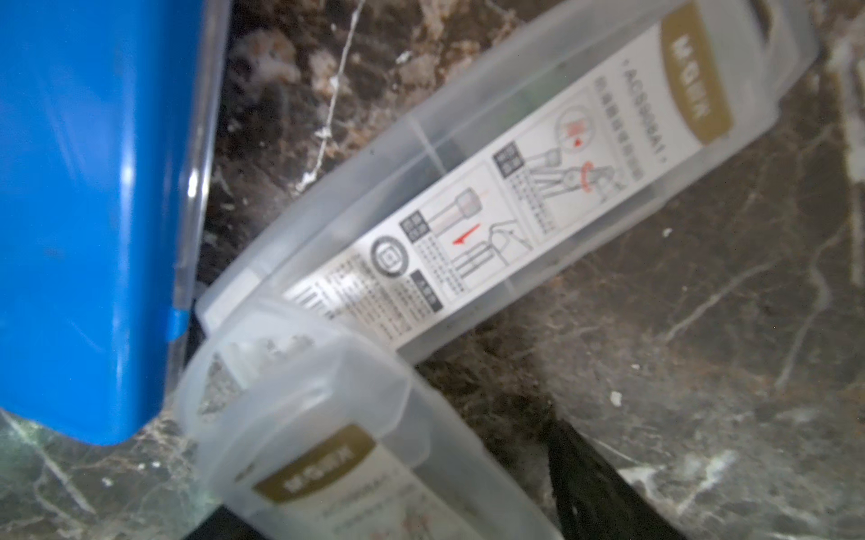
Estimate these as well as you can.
The frosted case at (515, 186): nearer than 200 millimeters to the end effector's fingertips? True or false?
true
